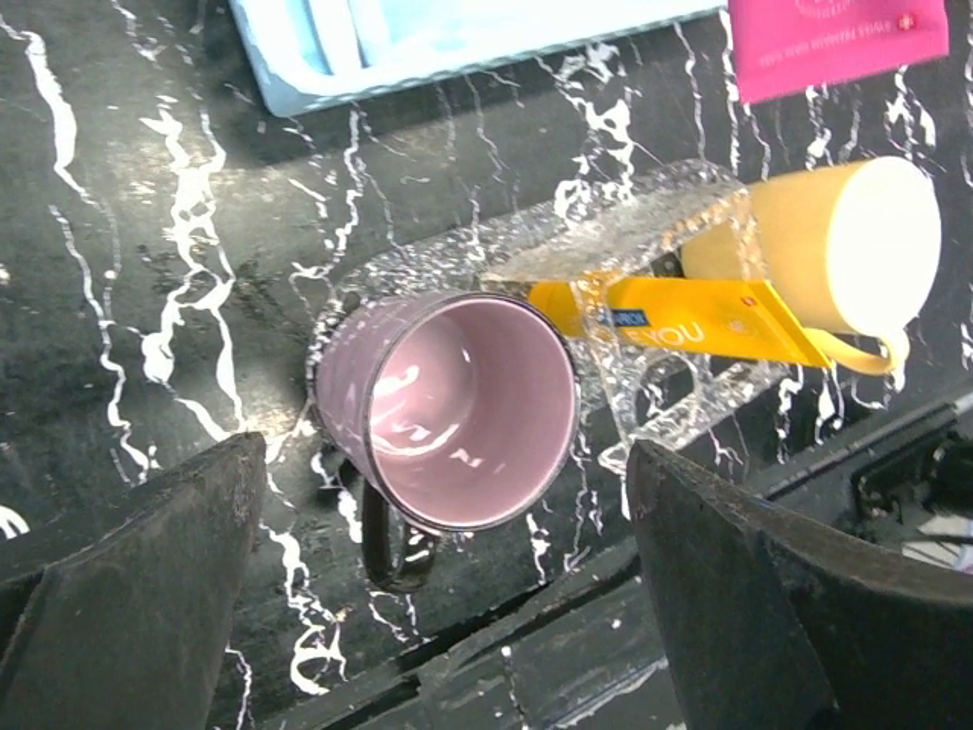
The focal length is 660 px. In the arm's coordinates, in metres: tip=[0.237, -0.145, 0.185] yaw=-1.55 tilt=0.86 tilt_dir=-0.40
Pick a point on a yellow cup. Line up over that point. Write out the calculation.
Yellow cup: pixel (847, 216)
Spot straight below the gripper: (286, 371)
Error right in the picture ≈ 0.221 m
Error up in the picture ≈ 0.070 m
Picture right, in the arm's axes = (cos(yaw), sin(yaw)) = (cos(-1.55), sin(-1.55)) = (0.021, -1.000)
Picture up, in the arm's axes = (-sin(yaw), cos(yaw)) = (1.000, 0.021)
Move = error right · picture right + error up · picture up = 0.221 · (0.021, -1.000) + 0.070 · (1.000, 0.021) = (0.075, -0.220) m
Target = tip + move = (0.237, -0.145) + (0.075, -0.220) = (0.312, -0.365) m
Distance to move = √(0.075² + (-0.220)²) = 0.232 m
Lined up already (within 0.02 m)? 0.232 ≥ 0.02, so no
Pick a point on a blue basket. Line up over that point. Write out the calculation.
Blue basket: pixel (490, 44)
Spot straight below the gripper: (286, 371)
Error right in the picture ≈ 0.057 m
Error up in the picture ≈ 0.124 m
Picture right, in the arm's axes = (cos(yaw), sin(yaw)) = (cos(-1.55), sin(-1.55)) = (0.021, -1.000)
Picture up, in the arm's axes = (-sin(yaw), cos(yaw)) = (1.000, 0.021)
Move = error right · picture right + error up · picture up = 0.057 · (0.021, -1.000) + 0.124 · (1.000, 0.021) = (0.125, -0.054) m
Target = tip + move = (0.237, -0.145) + (0.125, -0.054) = (0.362, -0.199) m
Distance to move = √(0.125² + (-0.054)²) = 0.136 m
Lined up already (within 0.02 m)? 0.136 ≥ 0.02, so no
